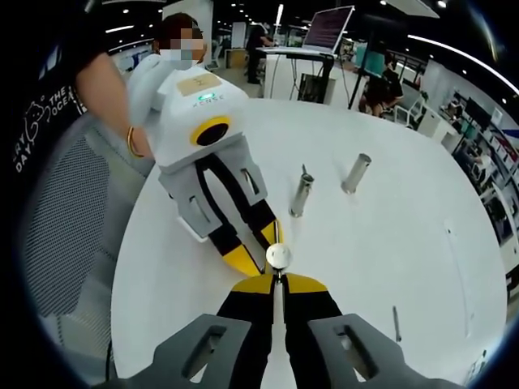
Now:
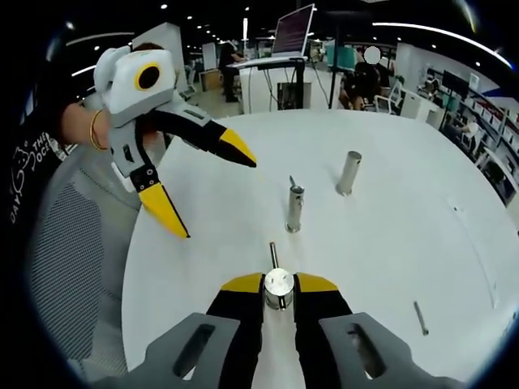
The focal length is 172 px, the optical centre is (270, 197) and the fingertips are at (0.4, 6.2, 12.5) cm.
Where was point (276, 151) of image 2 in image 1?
[292, 139]
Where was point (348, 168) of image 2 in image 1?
[356, 168]
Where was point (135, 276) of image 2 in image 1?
[135, 239]
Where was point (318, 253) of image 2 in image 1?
[315, 240]
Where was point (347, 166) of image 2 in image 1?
[356, 167]
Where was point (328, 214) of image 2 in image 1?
[330, 207]
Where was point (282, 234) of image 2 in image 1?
[285, 216]
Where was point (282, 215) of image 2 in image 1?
[288, 197]
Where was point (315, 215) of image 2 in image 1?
[319, 206]
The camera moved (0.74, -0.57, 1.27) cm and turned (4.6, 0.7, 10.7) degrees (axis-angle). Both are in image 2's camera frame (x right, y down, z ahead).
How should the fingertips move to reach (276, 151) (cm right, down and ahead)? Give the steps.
In image 1: (292, 139)
Lens distortion: small
Without the rotation = (292, 139) rotated by (-4.6, -0.7, -10.7) degrees = (280, 151)
Disparity in x = 280 - 276 = 4 px, too small to triangulate
Depth ≈ 31.7 cm
Right of the camera ≈ 1.2 cm
Down from the camera ≈ -8.6 cm
Offset = (right, down, depth) - fingertips = (1.2, -8.6, 31.7) - (0.4, 6.2, 12.5) = (0.8, -14.8, 19.2) cm
If I closed now, would that point be between the fingertips? no
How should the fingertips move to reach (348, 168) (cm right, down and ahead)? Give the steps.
In image 1: (356, 168)
Lens distortion: small
Without the rotation = (356, 168) rotated by (-4.6, -0.7, -10.7) degrees = (347, 167)
Disparity in x = 347 - 348 = -1 px, too small to triangulate
Depth ≈ 20.7 cm
Right of the camera ≈ 10.2 cm
Down from the camera ≈ -3.9 cm
Offset = (right, down, depth) - fingertips = (10.2, -3.9, 20.7) - (0.4, 6.2, 12.5) = (9.8, -10.1, 8.2) cm
If I closed now, would that point be between the fingertips? no
